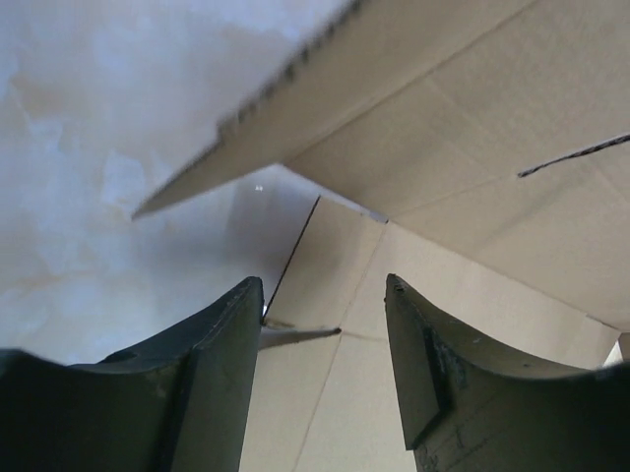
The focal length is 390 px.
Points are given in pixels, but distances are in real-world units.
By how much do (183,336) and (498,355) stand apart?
6.7cm

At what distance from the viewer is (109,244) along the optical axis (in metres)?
0.132

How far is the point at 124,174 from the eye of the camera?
0.131m

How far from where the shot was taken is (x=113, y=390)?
4.7 centimetres

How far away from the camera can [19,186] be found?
4.56 inches

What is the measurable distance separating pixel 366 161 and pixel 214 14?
7.7 centimetres

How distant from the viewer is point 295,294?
0.176m

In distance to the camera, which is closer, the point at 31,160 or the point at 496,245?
the point at 31,160

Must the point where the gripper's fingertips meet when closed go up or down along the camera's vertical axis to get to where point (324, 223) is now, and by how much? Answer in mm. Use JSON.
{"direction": "up", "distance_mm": 25}

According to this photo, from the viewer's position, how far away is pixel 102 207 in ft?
0.423

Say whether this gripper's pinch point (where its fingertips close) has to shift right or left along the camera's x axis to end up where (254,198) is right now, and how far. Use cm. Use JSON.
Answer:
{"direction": "left", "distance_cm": 2.8}

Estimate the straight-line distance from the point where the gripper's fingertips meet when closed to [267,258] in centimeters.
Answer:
3.0

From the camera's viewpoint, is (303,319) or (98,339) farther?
(303,319)

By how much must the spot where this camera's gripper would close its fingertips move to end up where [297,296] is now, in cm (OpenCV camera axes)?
(-1.1, 0.8, 2.7)

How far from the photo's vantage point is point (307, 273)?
0.582 feet

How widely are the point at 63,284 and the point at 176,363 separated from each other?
0.083m

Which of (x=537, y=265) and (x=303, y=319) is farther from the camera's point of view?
(x=537, y=265)

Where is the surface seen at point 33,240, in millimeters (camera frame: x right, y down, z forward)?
(-90, 1, 120)

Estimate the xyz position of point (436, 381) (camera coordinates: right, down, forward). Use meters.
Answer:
(0.025, 0.030, 0.081)

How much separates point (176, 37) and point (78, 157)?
5.3 centimetres

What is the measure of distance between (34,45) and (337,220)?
0.125m

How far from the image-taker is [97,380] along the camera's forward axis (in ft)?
0.144

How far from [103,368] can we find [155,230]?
86 millimetres

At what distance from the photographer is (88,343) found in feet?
0.435

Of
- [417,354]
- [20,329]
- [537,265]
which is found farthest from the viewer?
[537,265]

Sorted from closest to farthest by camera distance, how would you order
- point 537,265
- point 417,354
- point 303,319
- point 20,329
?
point 417,354 < point 20,329 < point 303,319 < point 537,265

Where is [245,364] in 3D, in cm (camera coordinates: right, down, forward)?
(-2.3, 3.9, 11.8)
